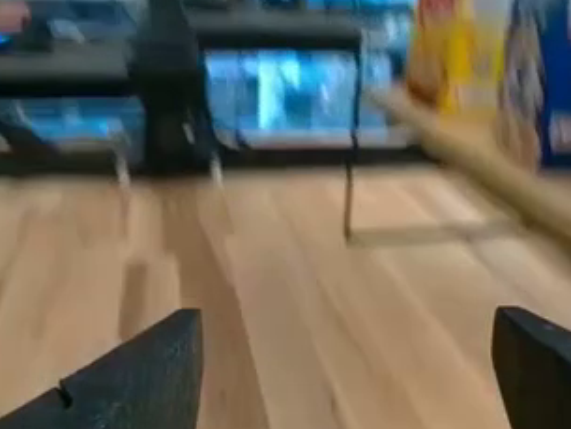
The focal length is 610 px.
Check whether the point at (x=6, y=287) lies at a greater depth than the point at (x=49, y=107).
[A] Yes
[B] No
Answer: [B]
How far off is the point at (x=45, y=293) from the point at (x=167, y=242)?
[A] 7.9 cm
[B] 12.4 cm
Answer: [B]
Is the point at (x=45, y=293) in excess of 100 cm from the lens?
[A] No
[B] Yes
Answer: [A]
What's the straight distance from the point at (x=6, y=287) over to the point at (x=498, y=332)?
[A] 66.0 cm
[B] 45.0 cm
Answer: [B]
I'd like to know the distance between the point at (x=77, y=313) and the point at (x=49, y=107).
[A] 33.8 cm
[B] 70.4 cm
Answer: [B]
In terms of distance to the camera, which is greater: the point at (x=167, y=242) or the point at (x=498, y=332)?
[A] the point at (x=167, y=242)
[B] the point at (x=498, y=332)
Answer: [A]
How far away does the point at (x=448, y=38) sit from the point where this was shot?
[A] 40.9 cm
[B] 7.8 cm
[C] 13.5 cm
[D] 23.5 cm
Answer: [A]
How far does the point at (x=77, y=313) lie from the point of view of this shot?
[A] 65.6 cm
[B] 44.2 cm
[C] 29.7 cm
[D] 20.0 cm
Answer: [B]
